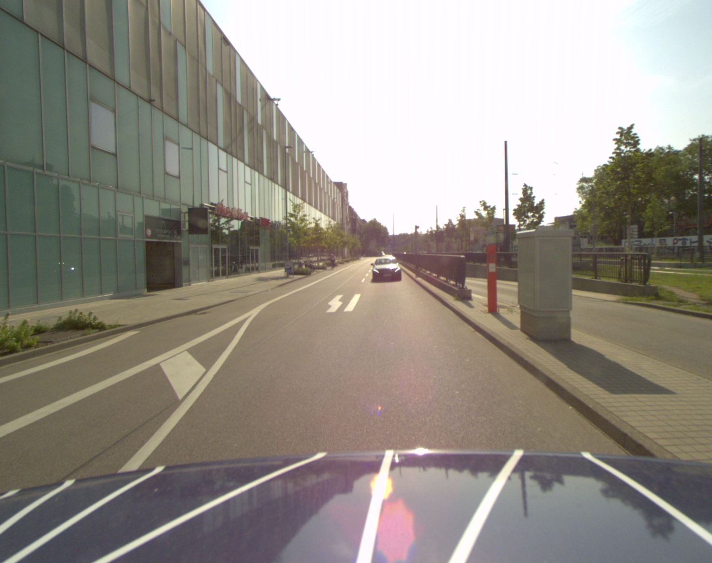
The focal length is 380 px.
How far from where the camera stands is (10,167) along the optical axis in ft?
40.8

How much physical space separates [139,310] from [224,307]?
282 cm

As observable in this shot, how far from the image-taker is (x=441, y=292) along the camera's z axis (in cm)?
1314

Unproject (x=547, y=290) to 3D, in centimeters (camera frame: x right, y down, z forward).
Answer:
(306, 14, 580)

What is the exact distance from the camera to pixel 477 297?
1298 centimetres

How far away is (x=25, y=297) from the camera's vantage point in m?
13.1

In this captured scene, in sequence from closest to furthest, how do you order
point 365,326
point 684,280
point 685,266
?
point 365,326 → point 684,280 → point 685,266

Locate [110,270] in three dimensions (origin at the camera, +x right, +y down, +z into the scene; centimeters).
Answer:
(-984, -49, 1663)

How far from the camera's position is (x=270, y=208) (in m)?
38.2

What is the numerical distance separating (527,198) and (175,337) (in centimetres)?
2106

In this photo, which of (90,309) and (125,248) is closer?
(90,309)

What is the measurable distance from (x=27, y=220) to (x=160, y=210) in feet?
23.6

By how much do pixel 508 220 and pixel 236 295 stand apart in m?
20.4

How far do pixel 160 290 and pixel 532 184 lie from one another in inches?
888

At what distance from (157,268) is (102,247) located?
262 inches

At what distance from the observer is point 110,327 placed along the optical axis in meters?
10.8

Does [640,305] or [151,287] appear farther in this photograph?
[151,287]

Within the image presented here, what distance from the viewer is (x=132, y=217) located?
17.9m

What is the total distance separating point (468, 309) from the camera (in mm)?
9563

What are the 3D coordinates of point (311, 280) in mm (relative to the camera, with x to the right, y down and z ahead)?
(-3003, -118, 27906)

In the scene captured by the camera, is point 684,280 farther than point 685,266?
No

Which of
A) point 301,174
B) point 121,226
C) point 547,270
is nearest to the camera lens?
point 547,270

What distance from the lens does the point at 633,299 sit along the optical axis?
10304mm
